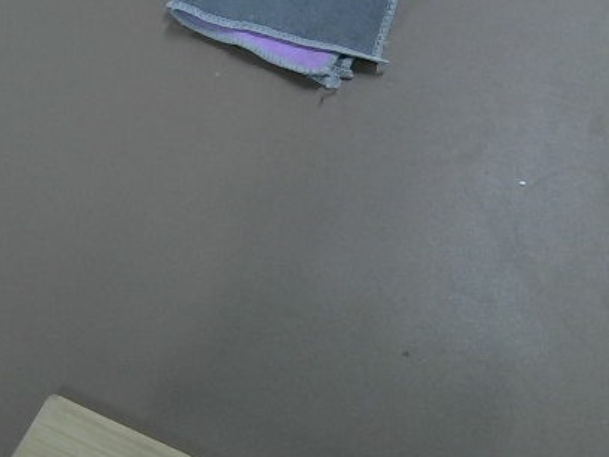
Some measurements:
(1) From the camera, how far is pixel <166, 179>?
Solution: 385 mm
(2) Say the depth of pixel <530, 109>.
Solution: 409 mm
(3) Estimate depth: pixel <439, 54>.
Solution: 427 mm
